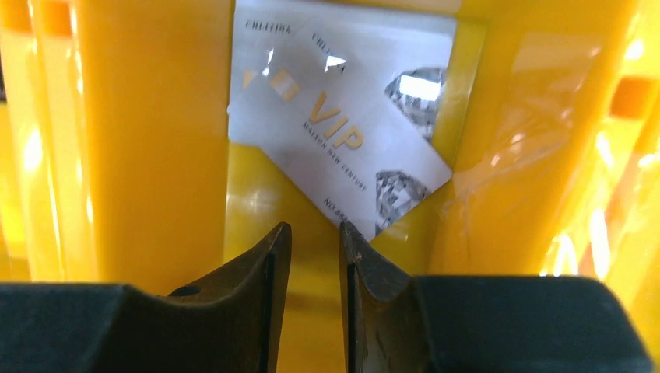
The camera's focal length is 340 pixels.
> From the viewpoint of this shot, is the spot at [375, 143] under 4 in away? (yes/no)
No
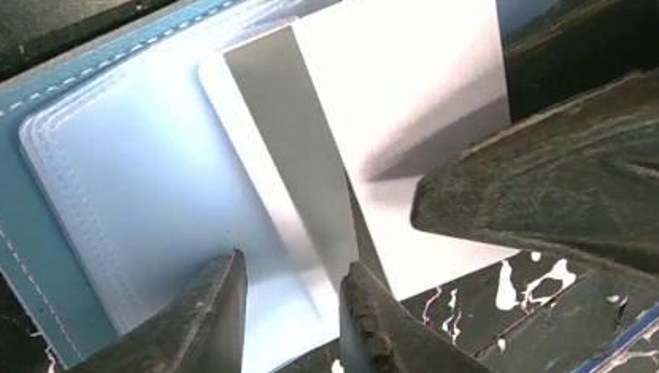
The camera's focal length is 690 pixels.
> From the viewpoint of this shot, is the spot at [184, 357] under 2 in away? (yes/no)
No
